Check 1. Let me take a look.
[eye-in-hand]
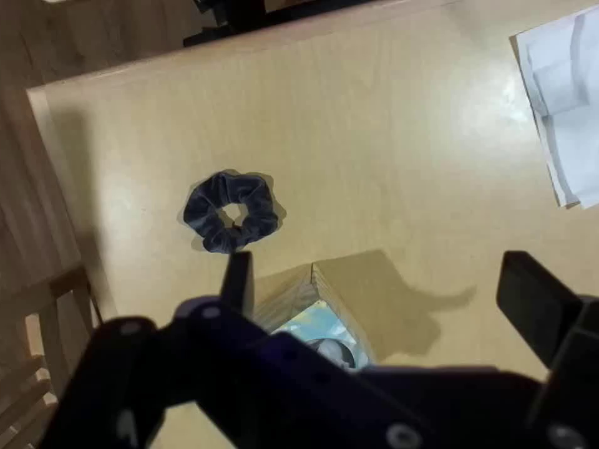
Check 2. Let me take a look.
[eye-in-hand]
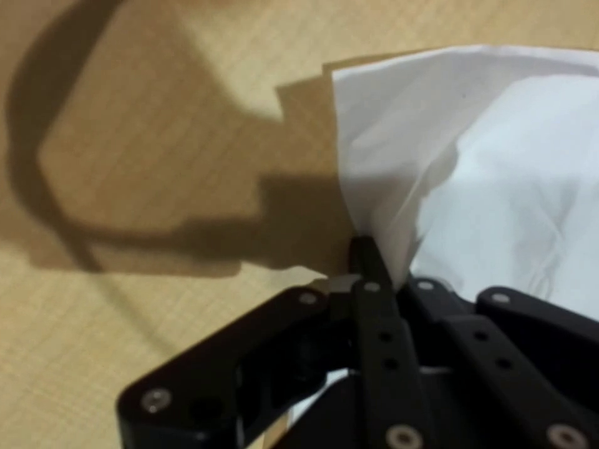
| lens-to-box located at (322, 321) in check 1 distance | 419 mm |
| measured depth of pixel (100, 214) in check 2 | 140 mm |
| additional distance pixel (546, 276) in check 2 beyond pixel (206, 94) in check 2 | 51 mm |
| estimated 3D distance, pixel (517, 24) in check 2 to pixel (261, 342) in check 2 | 137 mm |
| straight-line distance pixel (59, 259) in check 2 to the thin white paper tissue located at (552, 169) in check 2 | 171 mm |
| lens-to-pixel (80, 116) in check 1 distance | 508 mm |
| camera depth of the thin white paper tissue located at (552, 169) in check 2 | 168 mm |
